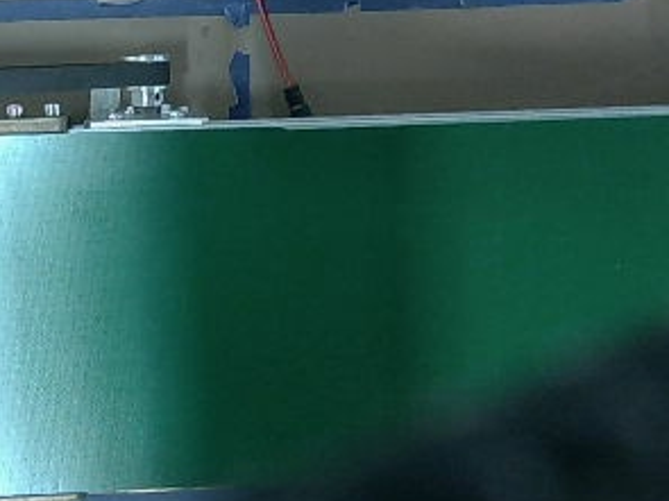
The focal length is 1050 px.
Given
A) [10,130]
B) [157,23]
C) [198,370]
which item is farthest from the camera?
[157,23]

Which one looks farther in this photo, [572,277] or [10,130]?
[572,277]

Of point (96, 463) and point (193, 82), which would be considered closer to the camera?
point (96, 463)

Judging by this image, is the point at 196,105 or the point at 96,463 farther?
the point at 196,105

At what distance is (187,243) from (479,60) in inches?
6.69

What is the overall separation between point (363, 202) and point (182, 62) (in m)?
0.113

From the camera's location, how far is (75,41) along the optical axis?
46.2 cm

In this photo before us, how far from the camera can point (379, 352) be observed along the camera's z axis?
442 millimetres

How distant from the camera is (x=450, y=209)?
434 mm

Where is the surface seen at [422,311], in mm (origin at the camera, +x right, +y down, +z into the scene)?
(35, 25, 441)

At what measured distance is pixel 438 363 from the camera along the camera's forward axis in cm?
44.7

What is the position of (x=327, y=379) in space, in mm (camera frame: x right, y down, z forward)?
(-3, 53, 441)

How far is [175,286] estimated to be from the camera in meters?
0.422

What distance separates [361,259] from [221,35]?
0.125 metres

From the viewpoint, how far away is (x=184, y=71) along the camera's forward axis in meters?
0.473

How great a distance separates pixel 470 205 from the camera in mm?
435

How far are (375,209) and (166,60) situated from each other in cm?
10.6

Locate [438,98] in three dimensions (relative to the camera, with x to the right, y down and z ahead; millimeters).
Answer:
(48, -71, 496)

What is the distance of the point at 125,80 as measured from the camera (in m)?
0.425

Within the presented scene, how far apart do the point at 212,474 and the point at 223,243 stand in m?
0.098

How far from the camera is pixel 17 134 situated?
39.8 cm

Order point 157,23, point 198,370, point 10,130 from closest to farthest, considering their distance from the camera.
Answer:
point 10,130
point 198,370
point 157,23
